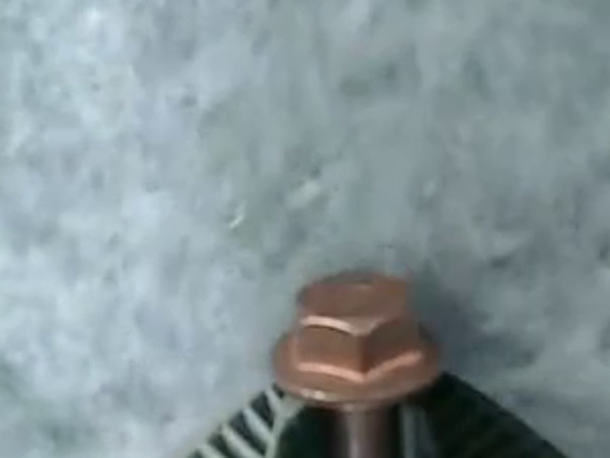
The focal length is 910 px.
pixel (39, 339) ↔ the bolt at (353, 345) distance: 1.6 in.
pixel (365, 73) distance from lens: 4.1 in.
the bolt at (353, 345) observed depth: 4.1 in.
